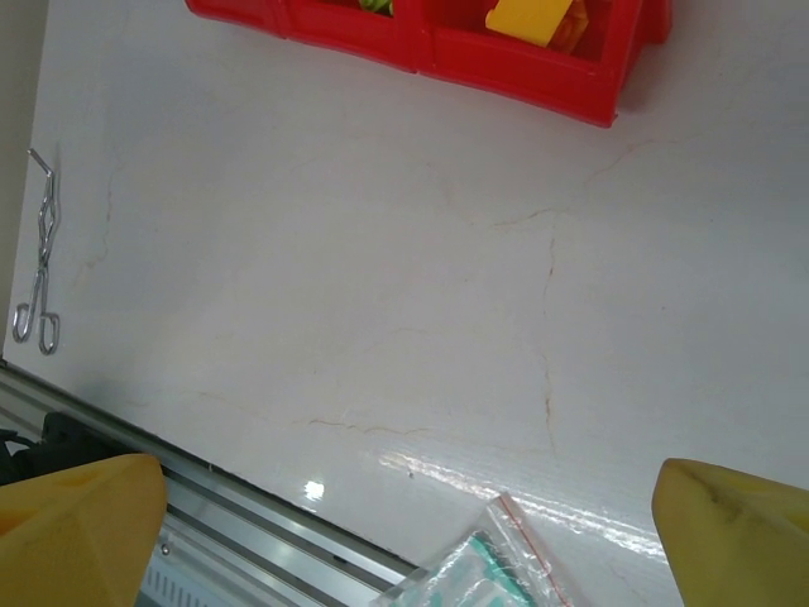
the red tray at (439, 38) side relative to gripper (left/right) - right
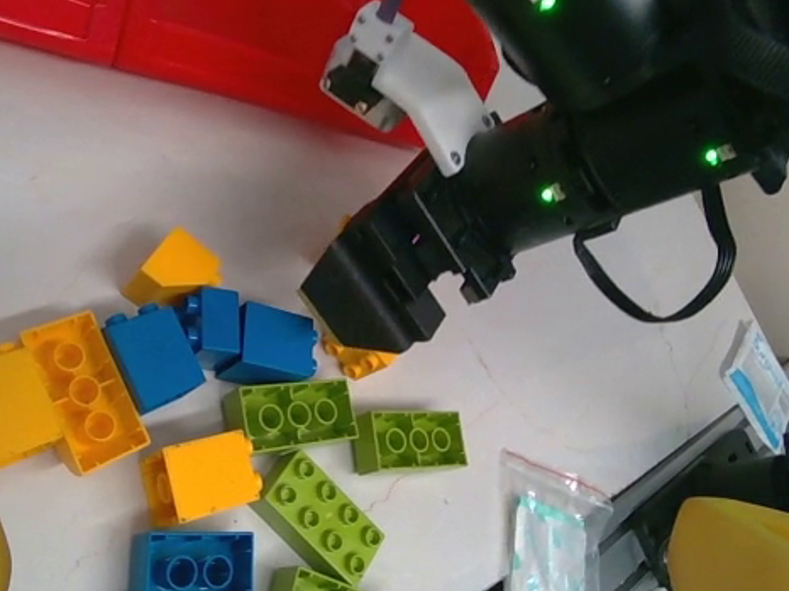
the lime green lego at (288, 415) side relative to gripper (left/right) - left
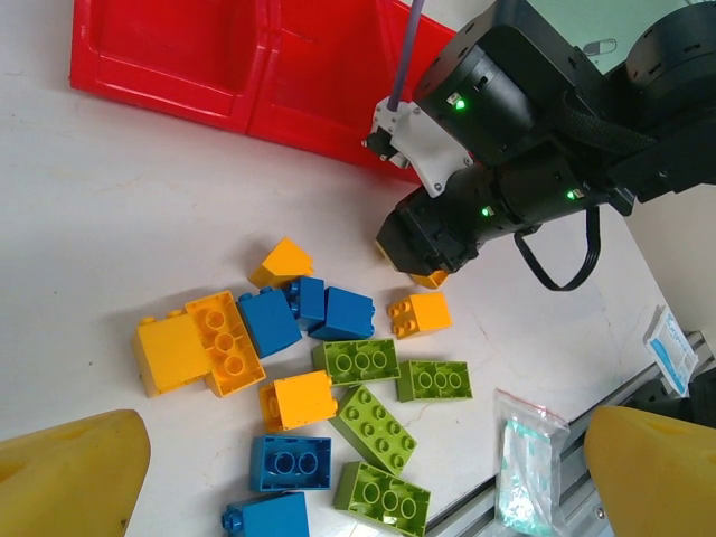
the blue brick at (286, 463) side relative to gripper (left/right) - left
